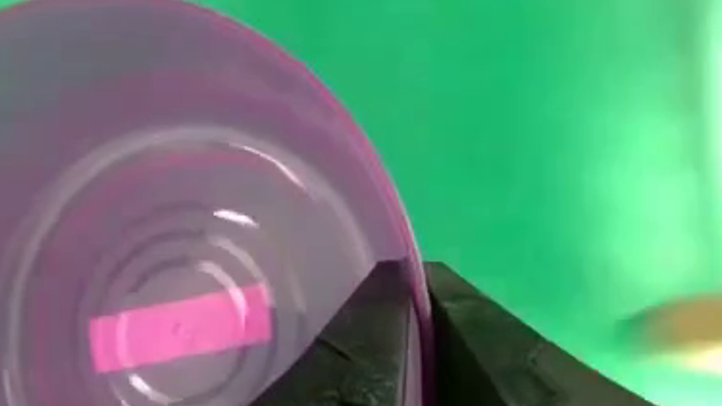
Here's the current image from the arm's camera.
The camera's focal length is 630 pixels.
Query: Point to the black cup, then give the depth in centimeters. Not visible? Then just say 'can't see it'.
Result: can't see it
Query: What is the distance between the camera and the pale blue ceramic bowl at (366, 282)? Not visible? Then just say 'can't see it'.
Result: can't see it
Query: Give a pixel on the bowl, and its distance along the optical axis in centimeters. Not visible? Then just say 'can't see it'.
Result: (180, 251), 13.1 cm
